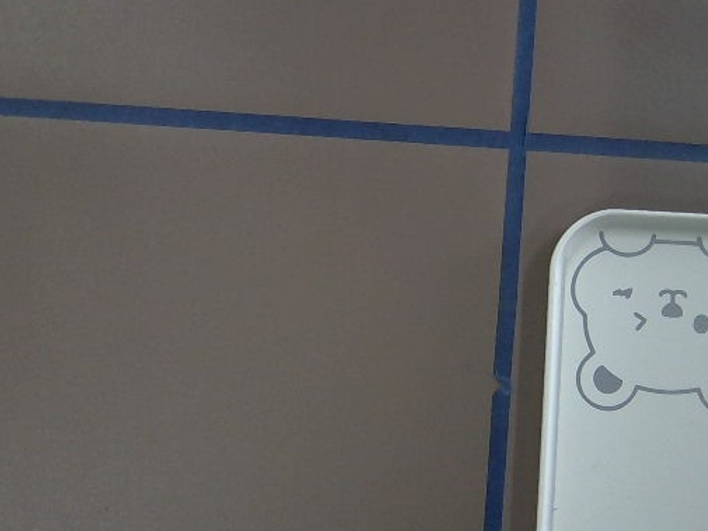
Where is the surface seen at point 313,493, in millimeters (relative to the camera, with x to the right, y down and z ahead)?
(-22, 126, 360)

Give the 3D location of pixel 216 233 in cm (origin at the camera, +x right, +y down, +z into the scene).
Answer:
(-7.5, -1.8, 36.5)

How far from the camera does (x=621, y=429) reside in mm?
352

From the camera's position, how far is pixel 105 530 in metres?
0.364

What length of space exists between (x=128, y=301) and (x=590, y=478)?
273 mm

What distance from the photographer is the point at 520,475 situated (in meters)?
0.355

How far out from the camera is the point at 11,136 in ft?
1.214

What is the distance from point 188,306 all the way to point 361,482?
0.136 meters

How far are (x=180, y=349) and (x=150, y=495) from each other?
82 millimetres

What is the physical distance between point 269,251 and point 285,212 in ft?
0.076

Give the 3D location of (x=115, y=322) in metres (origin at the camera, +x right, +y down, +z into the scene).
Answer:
(-0.131, 0.032, 0.366)

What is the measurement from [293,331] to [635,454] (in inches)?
7.94

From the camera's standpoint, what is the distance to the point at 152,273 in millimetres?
366

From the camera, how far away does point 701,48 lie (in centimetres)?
35.5

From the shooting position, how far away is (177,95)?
367 mm

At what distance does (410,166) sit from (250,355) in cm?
13.7

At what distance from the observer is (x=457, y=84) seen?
36.0 cm

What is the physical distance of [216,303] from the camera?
1.194 ft
